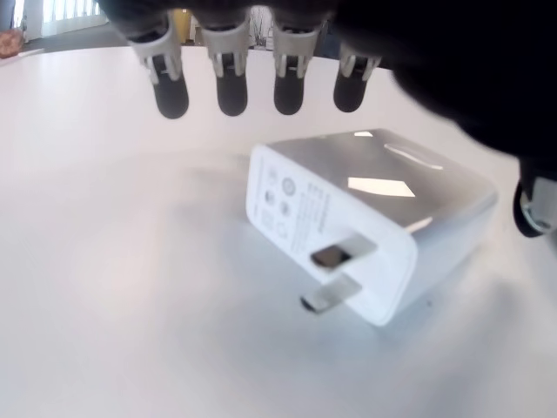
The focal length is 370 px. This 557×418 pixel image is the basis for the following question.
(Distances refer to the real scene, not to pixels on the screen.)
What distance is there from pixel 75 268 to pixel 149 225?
3.0 centimetres

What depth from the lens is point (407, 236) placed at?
7.3 cm

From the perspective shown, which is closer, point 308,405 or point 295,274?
point 308,405

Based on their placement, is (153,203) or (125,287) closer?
(125,287)

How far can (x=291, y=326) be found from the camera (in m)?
0.08

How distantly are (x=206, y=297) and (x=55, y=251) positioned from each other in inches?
2.01

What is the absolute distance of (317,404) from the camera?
0.220 ft

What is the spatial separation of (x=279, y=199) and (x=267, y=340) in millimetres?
39

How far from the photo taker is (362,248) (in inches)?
3.08

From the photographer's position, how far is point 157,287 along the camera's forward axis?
8.9cm

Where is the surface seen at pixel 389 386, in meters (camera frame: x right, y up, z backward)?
(0.025, -0.039, -0.072)

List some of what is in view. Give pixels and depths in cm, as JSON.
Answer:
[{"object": "small white plastic charger", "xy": [366, 219], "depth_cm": 7.9}]

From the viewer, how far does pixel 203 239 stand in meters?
0.11

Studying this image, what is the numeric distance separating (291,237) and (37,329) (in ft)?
0.24

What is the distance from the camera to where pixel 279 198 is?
101 mm

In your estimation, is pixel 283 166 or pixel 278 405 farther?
pixel 283 166

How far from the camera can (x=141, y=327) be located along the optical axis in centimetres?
7.8

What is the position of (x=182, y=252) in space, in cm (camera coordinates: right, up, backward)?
(-2.7, -1.1, -10.2)
